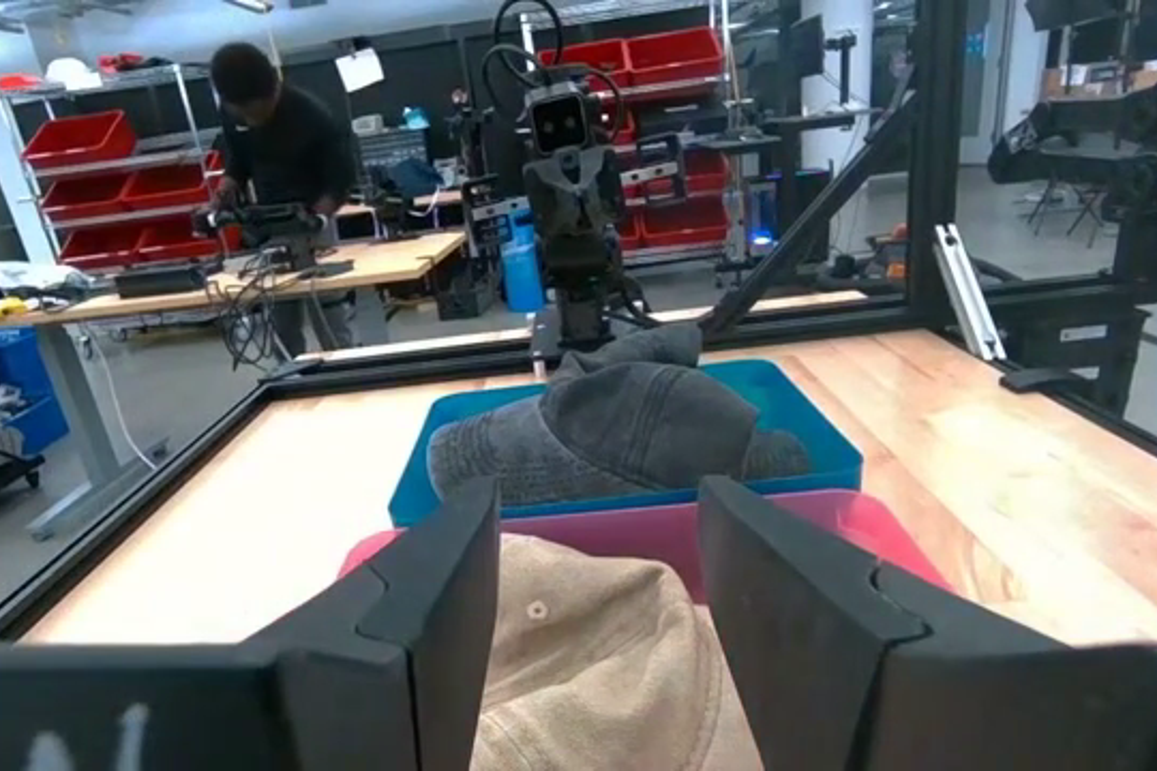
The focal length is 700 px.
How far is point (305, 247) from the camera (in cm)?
232.1
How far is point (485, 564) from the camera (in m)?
0.089
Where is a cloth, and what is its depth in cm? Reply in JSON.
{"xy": [635, 427], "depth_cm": 38.6}
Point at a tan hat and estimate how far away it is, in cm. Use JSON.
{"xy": [611, 697], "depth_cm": 23.8}
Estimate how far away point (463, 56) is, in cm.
469.4
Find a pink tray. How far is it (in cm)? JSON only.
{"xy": [650, 534], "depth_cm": 35.0}
